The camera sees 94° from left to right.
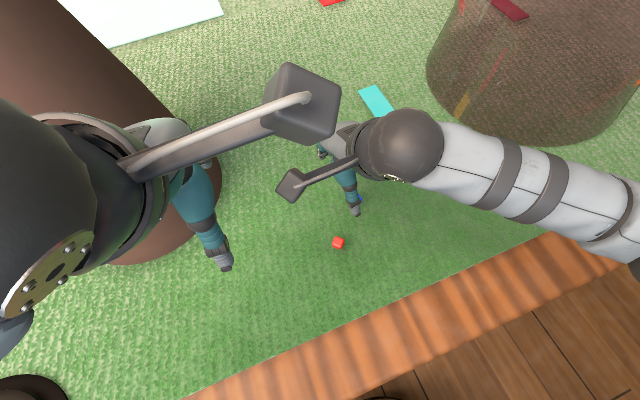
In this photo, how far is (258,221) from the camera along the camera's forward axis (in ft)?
1.939

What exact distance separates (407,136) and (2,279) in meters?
0.225

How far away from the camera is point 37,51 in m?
0.317

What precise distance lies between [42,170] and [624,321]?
5.482 ft

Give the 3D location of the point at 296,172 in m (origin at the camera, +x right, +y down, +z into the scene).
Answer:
(-0.021, -0.025, 0.271)

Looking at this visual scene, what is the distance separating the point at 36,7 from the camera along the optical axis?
316 millimetres

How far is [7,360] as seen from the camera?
1.637 ft

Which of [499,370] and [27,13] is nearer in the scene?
[27,13]

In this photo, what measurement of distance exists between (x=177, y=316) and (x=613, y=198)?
1.914 ft

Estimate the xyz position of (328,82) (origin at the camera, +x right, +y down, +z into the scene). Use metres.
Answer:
(0.003, -0.044, 0.114)

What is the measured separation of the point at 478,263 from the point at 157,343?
564mm

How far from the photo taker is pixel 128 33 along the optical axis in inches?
35.67

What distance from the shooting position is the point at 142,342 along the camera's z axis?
0.499 meters

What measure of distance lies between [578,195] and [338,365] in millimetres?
395

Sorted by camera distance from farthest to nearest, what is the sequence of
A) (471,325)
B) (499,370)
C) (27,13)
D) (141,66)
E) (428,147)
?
(499,370) > (141,66) > (471,325) > (27,13) > (428,147)

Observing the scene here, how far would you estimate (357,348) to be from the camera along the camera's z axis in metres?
0.481

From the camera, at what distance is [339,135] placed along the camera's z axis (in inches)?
14.62

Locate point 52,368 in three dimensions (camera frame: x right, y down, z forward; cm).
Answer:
(-43.4, 27.3, 48.9)

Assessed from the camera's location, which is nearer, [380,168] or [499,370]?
[380,168]

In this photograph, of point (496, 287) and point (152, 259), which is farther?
point (152, 259)

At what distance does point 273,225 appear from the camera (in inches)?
23.03

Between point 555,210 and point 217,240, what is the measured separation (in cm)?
26.9

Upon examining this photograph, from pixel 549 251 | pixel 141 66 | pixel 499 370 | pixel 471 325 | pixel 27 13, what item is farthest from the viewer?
pixel 499 370
